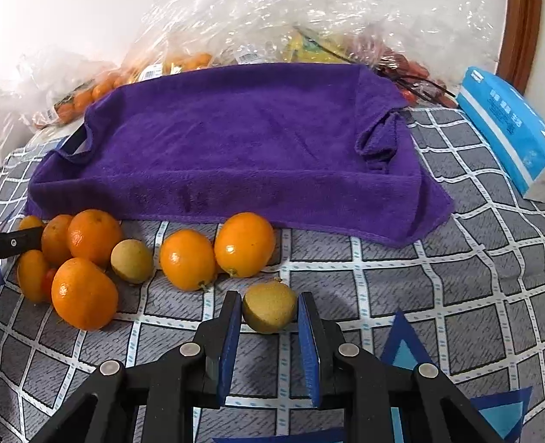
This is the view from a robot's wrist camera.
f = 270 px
What distance is there between the surface at (454, 354) and the surface at (471, 207)? Round it. -> 11 cm
What distance is there between the surface at (231, 52) and the surface at (346, 26)? Round it. -> 16 cm
What distance is there between the surface at (406, 375) and the surface at (409, 365)? Round it. -> 6 cm
As seen in the photo, which lies farther from the camera: the surface at (406, 375) or the surface at (346, 26)? -> the surface at (346, 26)
closer to camera: the surface at (409, 365) or the surface at (471, 207)? -> the surface at (409, 365)
Compute the depth of the surface at (454, 354) in camera coordinates. Round it. -> 10 cm
